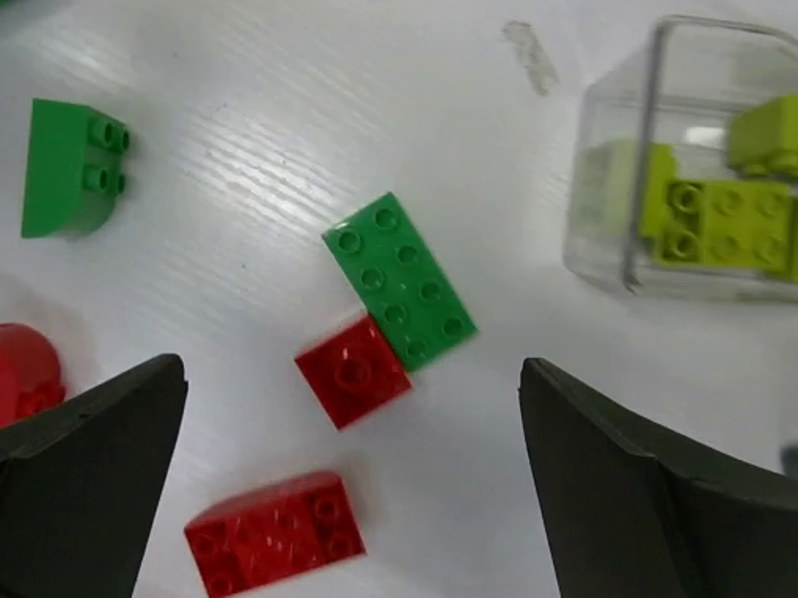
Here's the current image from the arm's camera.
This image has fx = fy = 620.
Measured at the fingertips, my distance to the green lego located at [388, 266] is nine centimetres.
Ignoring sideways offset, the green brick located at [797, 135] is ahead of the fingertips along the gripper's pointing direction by nine centimetres.
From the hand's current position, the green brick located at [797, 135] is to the right.
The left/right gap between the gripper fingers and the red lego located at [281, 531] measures three centimetres left.
